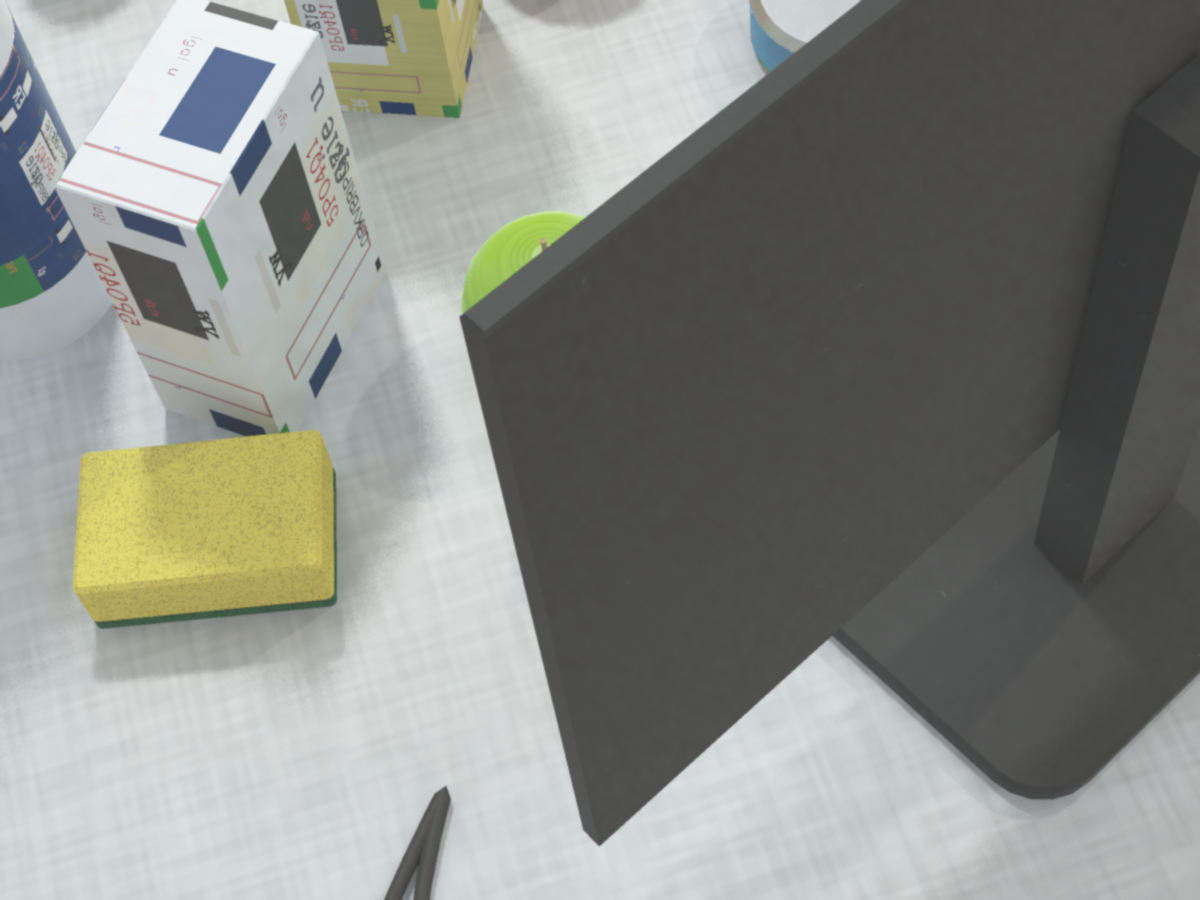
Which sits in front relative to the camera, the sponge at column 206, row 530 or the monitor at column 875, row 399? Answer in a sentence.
The monitor is in front.
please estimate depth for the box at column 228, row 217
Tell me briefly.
769 mm.
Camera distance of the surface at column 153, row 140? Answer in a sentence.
I'd estimate 771 mm.
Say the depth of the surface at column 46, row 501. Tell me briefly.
Estimated at 884 mm.
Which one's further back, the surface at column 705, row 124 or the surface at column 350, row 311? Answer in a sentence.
It's the surface at column 350, row 311.
